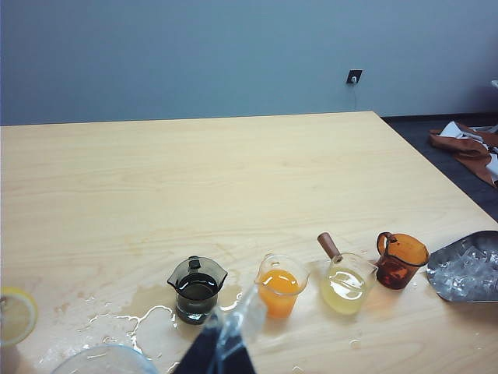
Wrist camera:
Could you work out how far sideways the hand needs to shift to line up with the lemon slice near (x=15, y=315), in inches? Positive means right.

-8.0

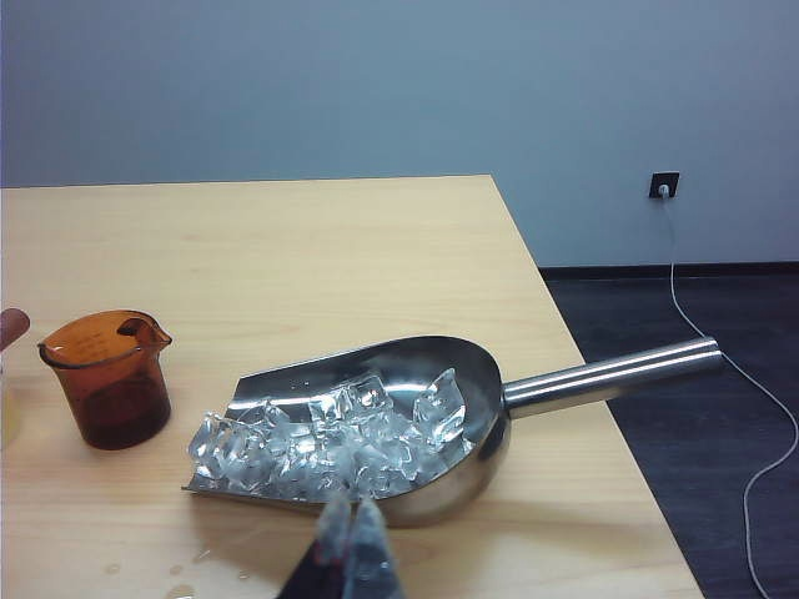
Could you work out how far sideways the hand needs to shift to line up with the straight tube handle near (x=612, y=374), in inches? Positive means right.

+4.1

